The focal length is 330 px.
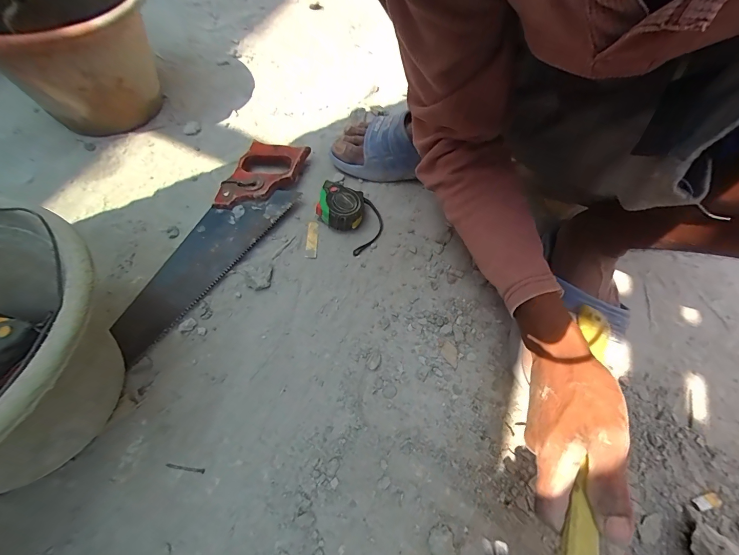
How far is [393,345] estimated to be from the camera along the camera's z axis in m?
0.401

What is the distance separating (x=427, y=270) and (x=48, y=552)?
0.468m

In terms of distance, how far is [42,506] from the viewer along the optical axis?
0.302 m

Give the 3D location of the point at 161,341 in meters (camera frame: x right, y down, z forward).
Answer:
(-0.237, 0.073, 0.378)

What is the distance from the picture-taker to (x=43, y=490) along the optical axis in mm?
306

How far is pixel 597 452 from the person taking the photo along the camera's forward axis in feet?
0.760

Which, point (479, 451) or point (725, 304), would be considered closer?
point (479, 451)

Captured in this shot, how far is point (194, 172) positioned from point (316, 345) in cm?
33.0

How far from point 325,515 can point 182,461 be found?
0.495ft

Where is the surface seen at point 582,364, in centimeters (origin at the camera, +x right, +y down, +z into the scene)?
(16.6, 6.8, 25.9)

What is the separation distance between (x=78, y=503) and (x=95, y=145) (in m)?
0.483

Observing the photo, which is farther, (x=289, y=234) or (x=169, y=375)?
(x=289, y=234)

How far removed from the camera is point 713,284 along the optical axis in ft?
1.537

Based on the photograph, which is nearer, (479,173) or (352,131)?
(479,173)

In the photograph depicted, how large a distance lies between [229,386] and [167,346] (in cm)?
8.8

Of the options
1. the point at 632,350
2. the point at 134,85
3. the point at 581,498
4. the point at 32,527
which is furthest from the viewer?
the point at 134,85

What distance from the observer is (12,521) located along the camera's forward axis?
0.297 metres

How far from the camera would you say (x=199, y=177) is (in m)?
0.497

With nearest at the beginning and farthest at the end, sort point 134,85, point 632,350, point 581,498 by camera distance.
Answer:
point 581,498 < point 632,350 < point 134,85

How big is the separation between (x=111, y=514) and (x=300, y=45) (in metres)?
0.771

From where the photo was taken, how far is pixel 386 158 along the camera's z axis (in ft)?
1.604

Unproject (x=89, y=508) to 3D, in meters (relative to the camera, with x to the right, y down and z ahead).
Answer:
(-0.257, 0.212, 0.306)

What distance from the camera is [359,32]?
2.311 ft
